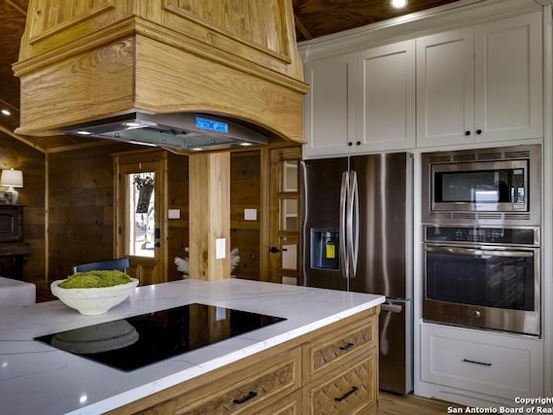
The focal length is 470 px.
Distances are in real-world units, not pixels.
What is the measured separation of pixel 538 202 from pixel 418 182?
734 mm

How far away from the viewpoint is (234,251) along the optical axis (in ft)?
16.2

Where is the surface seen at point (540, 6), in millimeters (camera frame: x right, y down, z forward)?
(1563, -1190, 2813)

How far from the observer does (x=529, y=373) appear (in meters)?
2.86

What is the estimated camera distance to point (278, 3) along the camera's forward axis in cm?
190

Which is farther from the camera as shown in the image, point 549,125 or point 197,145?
point 549,125

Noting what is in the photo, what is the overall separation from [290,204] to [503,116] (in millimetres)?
2164

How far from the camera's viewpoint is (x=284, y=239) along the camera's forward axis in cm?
462

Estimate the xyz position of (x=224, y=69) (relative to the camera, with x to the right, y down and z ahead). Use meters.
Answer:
(-0.17, -0.47, 1.59)

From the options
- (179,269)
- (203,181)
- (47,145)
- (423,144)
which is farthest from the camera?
(47,145)

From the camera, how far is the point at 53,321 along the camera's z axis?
5.30ft

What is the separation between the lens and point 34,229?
7135 millimetres

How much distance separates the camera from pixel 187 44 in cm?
142

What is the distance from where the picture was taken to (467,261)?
3020mm

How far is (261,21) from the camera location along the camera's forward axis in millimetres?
1793

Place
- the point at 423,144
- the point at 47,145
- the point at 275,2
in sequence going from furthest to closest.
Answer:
the point at 47,145
the point at 423,144
the point at 275,2

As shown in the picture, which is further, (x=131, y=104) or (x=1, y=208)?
(x=1, y=208)

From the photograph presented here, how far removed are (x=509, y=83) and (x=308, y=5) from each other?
4.81ft

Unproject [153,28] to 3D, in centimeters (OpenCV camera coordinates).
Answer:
(-34, -50, 130)

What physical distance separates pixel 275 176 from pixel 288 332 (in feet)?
10.6

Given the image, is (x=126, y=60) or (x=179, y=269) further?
(x=179, y=269)

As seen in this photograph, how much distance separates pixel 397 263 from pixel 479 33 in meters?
1.57

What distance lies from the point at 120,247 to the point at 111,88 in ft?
17.6
